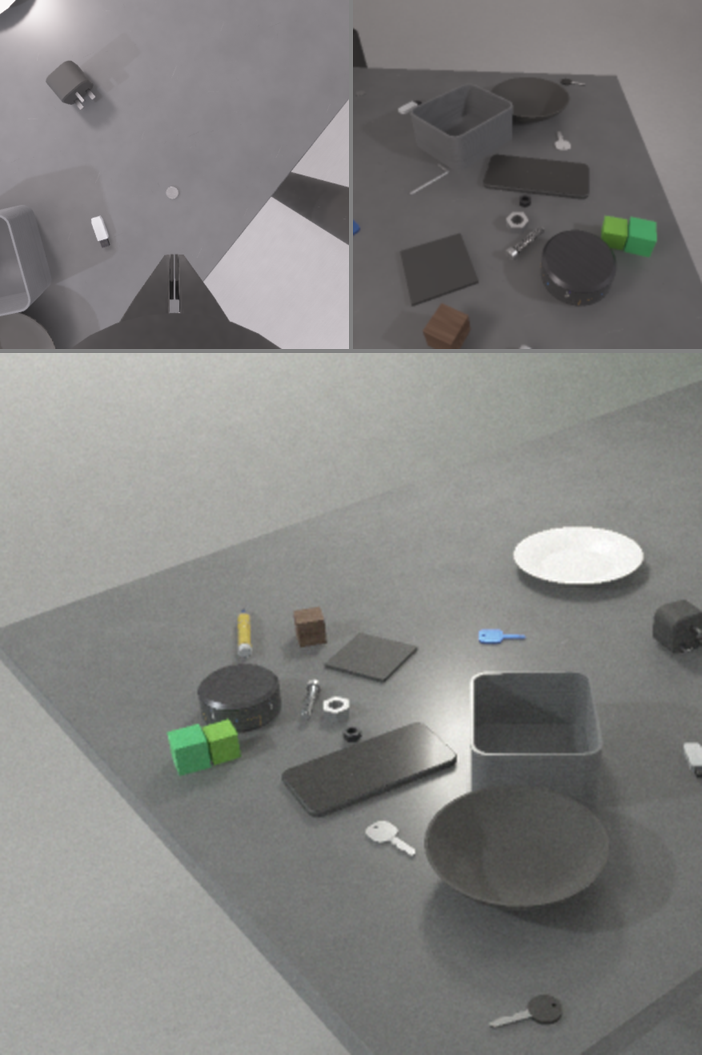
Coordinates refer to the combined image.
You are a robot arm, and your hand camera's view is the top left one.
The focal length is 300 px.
Quick one: depth of the bowl near (6, 341)?
A) 85.9 cm B) 47.9 cm
B
So how far away from us is the spot at pixel (271, 315) in this picture?
A) 111.8 cm B) 79.5 cm C) 56.5 cm
A
Could you tell me how far apart the charger near (70, 84) and the plug near (100, 230) really are?
A) 13.8 cm B) 48.9 cm C) 21.1 cm D) 32.1 cm
C
Guess how far the charger near (70, 84) is from the lens.
A) 39.5 cm B) 26.1 cm
A
How far back from the lens is the coin near (172, 192)?
A) 44.6 cm B) 74.2 cm
A
If I'm looking through this camera, how far away is the plug near (100, 230)?
A) 25.1 cm B) 45.1 cm
B
